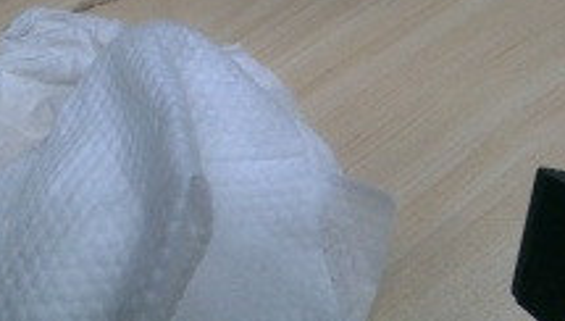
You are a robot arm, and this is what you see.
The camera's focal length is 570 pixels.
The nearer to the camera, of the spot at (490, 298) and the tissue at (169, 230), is the tissue at (169, 230).
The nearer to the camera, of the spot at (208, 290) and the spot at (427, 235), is the spot at (208, 290).
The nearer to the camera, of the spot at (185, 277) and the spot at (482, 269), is the spot at (185, 277).
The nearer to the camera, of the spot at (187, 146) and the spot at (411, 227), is the spot at (187, 146).
